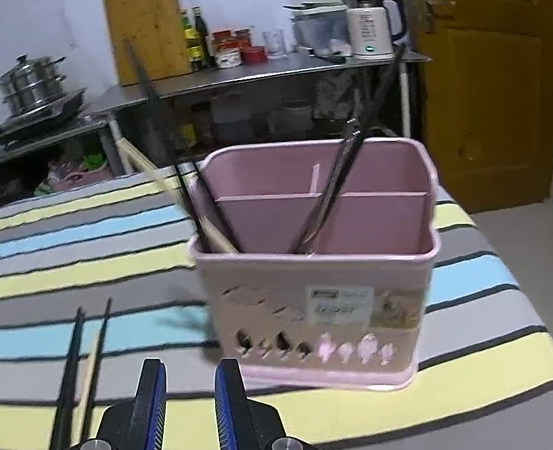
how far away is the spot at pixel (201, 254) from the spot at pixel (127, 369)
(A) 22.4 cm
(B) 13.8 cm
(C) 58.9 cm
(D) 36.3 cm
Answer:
(B) 13.8 cm
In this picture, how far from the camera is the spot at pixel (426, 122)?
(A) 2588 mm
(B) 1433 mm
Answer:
(B) 1433 mm
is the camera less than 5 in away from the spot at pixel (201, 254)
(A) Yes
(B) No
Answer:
(B) No
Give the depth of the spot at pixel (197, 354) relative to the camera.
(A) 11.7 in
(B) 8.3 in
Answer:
(A) 11.7 in
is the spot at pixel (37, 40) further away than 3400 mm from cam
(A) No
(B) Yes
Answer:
(A) No
